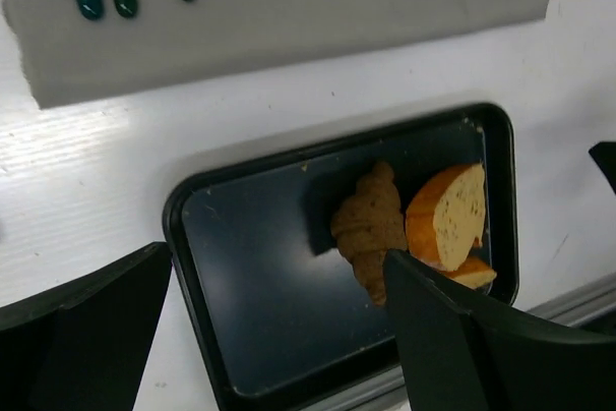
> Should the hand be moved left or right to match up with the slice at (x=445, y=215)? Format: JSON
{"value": "right"}
